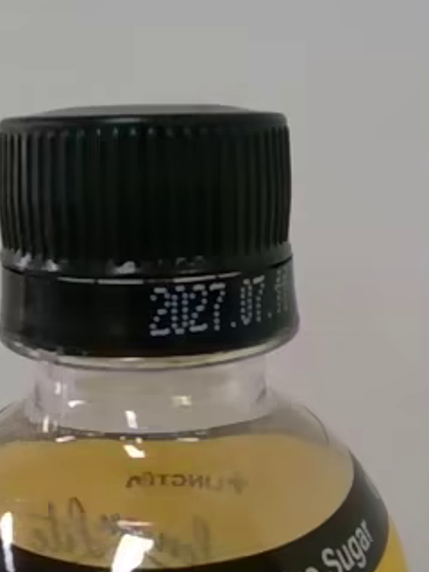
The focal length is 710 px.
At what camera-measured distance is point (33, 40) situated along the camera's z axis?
0.824 feet

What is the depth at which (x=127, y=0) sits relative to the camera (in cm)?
24.0

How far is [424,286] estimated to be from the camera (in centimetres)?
21.4

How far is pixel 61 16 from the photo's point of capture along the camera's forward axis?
248 mm

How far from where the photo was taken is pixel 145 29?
23.8cm

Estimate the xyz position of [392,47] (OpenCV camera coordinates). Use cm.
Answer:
(5.0, -6.8, 21.6)

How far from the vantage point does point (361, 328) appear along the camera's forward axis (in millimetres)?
220

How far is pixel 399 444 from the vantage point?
21.8 cm

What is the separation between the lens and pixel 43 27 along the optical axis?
0.820 ft

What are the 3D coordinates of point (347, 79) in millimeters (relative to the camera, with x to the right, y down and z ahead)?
(39, -60, 219)

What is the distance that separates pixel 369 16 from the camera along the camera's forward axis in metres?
0.217
